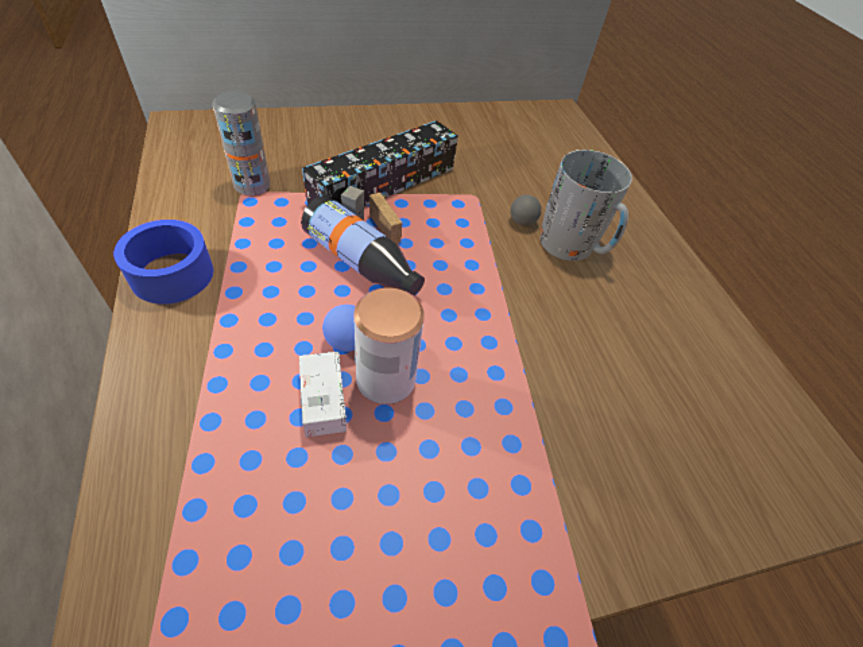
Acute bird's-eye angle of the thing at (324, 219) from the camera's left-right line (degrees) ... 41
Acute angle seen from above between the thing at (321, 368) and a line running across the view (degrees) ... 78
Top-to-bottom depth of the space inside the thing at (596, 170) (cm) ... 11.9
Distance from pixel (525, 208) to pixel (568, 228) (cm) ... 8.0
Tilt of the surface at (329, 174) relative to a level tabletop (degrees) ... 0
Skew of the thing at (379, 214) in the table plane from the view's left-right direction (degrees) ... 61
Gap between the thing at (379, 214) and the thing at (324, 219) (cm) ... 2.3
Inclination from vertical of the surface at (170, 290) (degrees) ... 0
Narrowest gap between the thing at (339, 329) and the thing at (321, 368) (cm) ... 0.9
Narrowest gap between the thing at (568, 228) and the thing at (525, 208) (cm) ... 0.8
